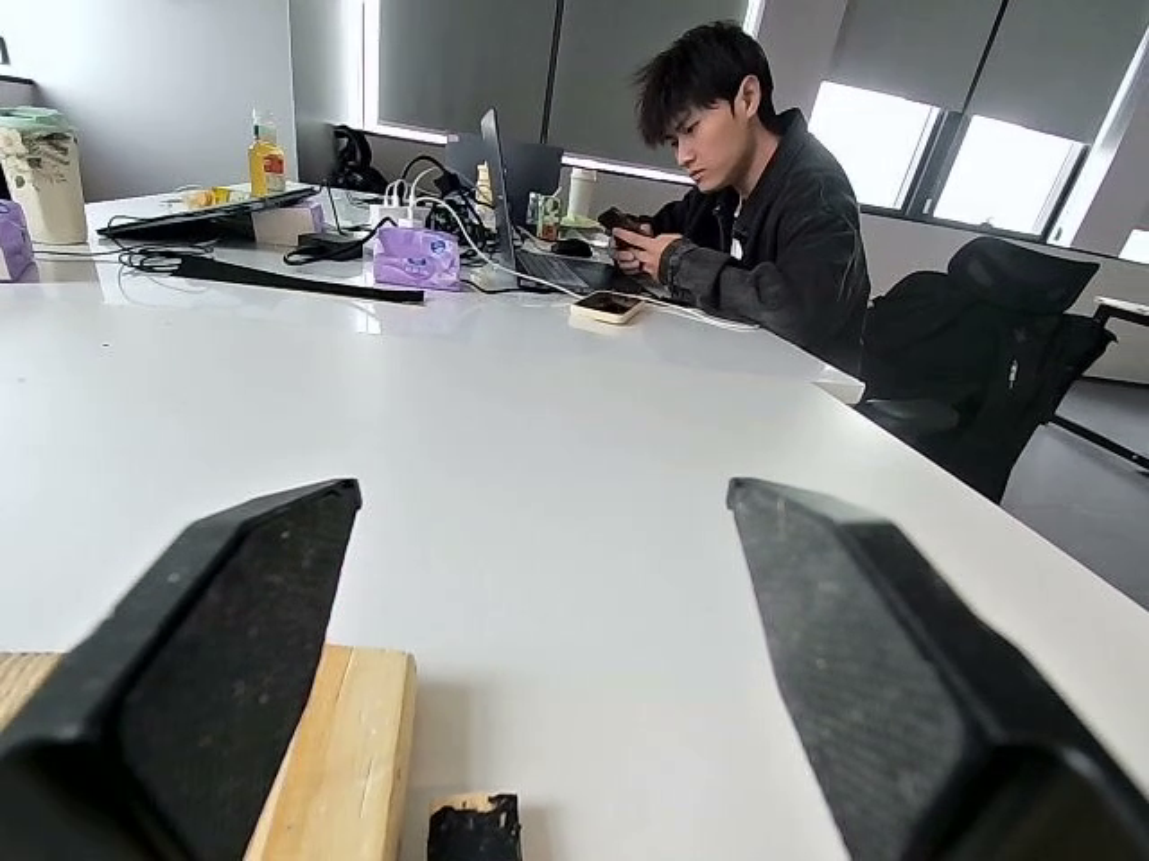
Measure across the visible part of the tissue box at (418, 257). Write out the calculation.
Actual size ≈ 10.8 cm
Edges: (374, 254), (458, 261)
Apparent size = sqrt((458 - 374)^2 + (261 - 254)^2) = 84 px
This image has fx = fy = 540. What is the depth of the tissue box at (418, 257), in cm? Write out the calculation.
Distance = focal length * actual size / apparent size = 540 * 10.8 / 84 = 69.4 cm
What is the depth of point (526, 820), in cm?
16.0
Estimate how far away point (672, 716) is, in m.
0.20
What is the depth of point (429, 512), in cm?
28.5
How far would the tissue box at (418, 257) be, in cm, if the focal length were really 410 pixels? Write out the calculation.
Distance = focal length * actual size / apparent size = 410 * 10.8 / 84 = 52.7 cm
